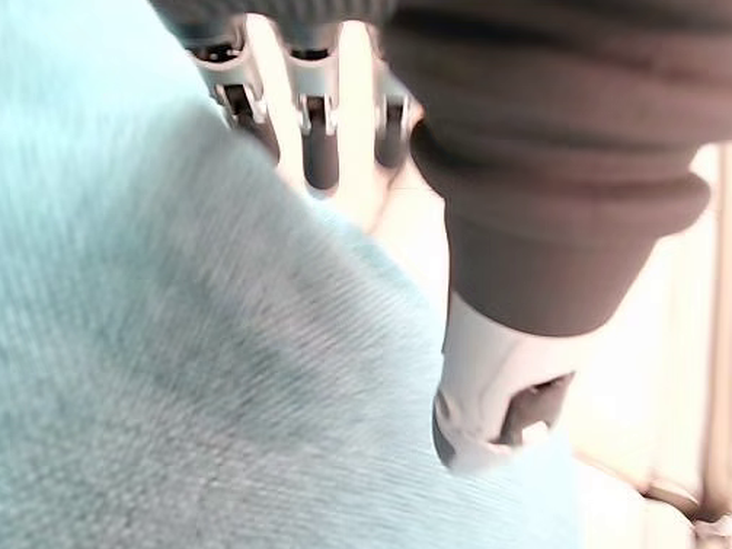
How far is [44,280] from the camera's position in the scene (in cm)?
11.3

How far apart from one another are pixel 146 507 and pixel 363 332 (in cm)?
7.5

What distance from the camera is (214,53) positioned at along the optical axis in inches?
4.50

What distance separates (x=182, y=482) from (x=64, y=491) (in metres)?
0.025

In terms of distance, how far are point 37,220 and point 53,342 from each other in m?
0.032

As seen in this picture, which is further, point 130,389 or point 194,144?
point 194,144

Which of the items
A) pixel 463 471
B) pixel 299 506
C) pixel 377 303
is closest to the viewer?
pixel 463 471

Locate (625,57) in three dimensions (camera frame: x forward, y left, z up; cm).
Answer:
(4.4, -2.7, 2.3)

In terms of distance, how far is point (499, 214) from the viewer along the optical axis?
0.059m

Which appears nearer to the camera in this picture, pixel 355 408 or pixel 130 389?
pixel 130 389

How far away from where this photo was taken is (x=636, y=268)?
0.201ft

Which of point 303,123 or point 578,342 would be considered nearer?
point 578,342

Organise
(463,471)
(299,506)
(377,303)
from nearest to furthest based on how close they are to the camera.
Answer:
1. (463,471)
2. (299,506)
3. (377,303)

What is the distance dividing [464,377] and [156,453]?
81 mm

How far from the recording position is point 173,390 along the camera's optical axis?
0.392 ft

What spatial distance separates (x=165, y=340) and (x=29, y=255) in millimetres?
37

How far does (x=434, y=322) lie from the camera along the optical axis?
16.6 centimetres

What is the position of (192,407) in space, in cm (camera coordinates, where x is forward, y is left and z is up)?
(12.1, 4.5, -3.5)

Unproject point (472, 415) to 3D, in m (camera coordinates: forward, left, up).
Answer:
(0.086, -0.021, -0.028)

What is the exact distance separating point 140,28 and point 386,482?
0.168 metres

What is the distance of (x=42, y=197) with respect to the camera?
0.406ft

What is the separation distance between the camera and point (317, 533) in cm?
12.8

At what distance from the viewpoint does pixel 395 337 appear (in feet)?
0.511
